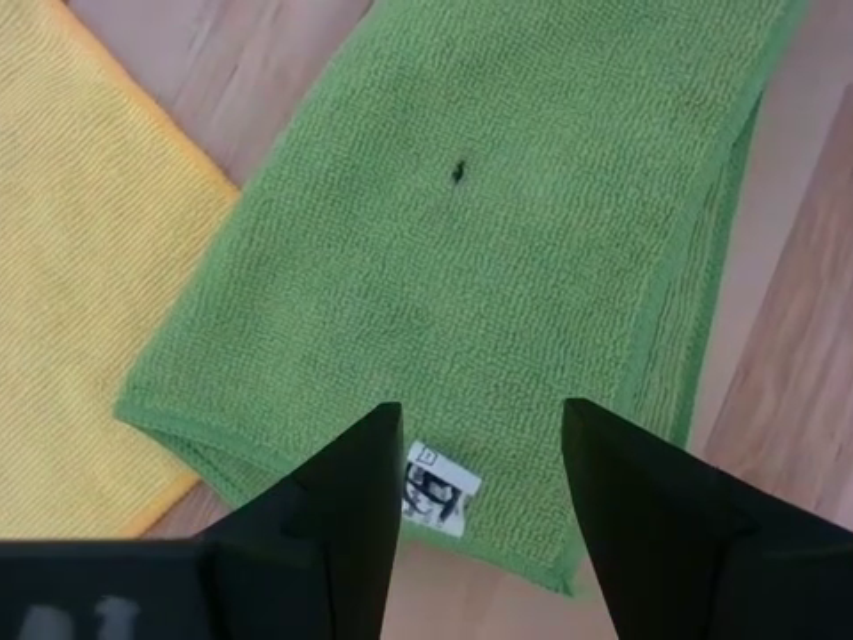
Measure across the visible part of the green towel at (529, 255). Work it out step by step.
True size ≈ 15.2 cm
Edges: (255, 180), (711, 305)
Size in the image = sqrt((711 - 255)^2 + (305 - 180)^2) = 473 px
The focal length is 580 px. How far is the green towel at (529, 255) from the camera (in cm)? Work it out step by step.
Depth = focal length * true size / size in the image = 580 * 15.2 / 473 = 18.6 cm
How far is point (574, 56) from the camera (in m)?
0.188
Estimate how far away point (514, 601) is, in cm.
18.1
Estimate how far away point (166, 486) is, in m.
0.183
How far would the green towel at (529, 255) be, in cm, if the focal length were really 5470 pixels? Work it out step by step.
Depth = focal length * true size / size in the image = 5470 * 15.2 / 473 = 175.8 cm
